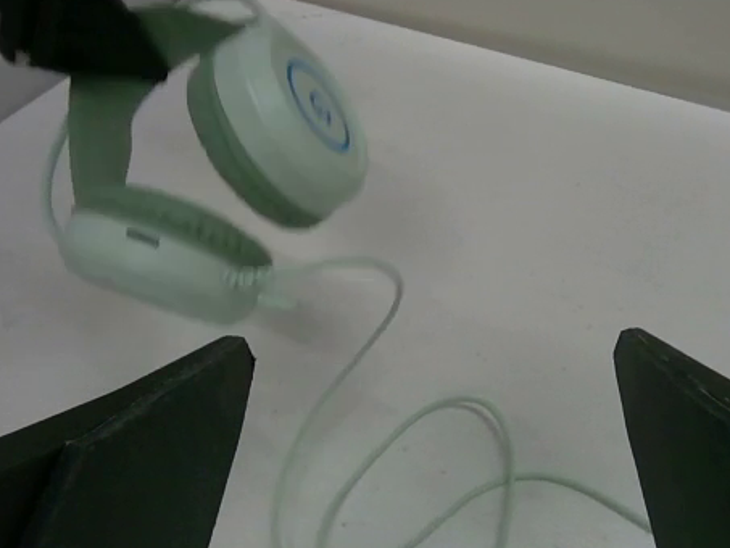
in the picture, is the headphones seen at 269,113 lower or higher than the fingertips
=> higher
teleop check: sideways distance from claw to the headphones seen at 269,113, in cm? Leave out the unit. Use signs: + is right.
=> -8.1
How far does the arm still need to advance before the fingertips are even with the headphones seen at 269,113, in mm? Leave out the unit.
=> 167
